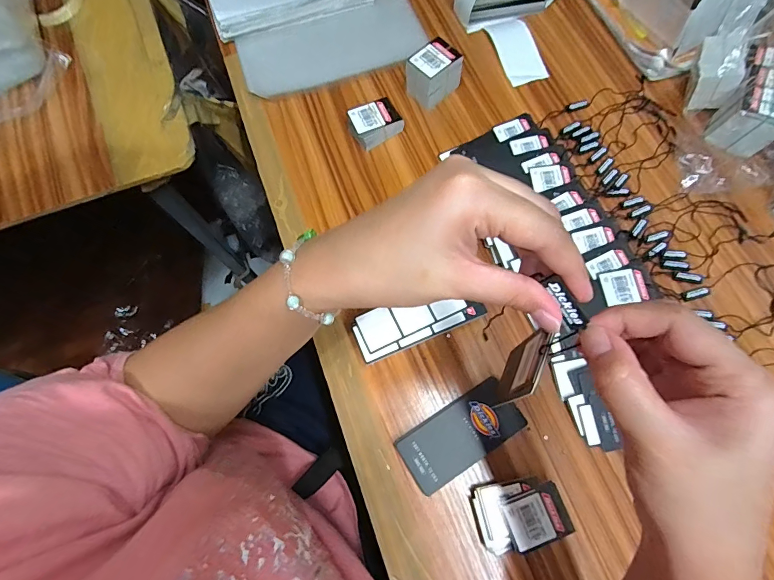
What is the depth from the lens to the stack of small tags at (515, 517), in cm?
33.0
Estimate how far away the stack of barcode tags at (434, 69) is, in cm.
45.9
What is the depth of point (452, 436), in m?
0.35
